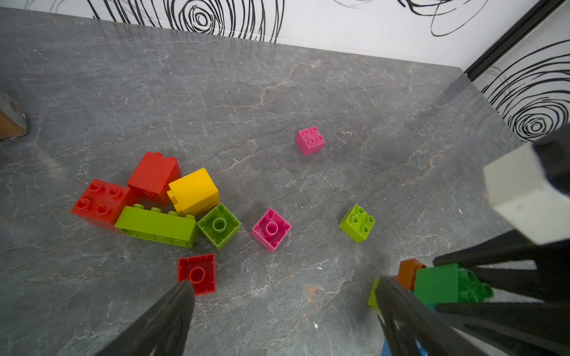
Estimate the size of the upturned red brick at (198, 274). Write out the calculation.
Real size: about 3.2 cm
Edge pixels: (178, 276), (215, 274)
Size in pixels = sqrt((215 - 178)^2 + (276 - 274)^2) = 37 px
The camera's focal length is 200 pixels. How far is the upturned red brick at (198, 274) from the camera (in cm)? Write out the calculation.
Depth = focal length * real size / size in pixels = 200 * 3.2 / 37 = 17.3 cm
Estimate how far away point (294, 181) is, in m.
0.278
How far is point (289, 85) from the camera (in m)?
0.368
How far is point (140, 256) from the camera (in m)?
0.195
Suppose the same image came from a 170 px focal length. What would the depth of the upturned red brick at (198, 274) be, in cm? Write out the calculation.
Depth = focal length * real size / size in pixels = 170 * 3.2 / 37 = 14.7 cm
